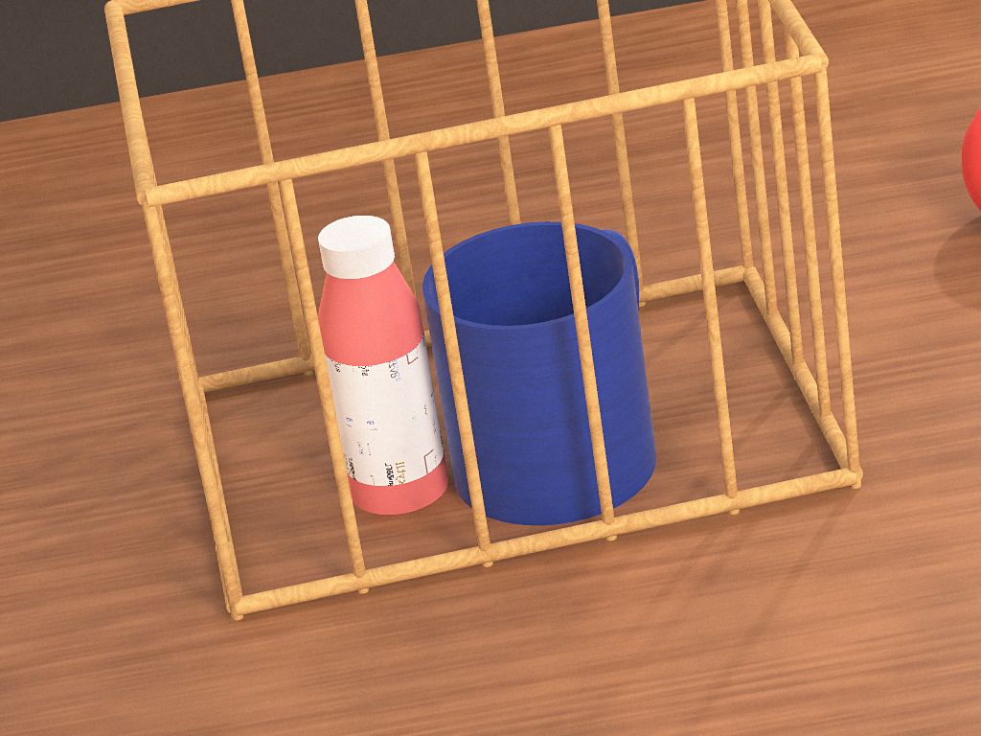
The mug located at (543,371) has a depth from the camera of 1.3 m.
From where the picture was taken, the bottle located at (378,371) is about 1.3 m away.
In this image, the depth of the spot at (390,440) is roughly 1.3 m.
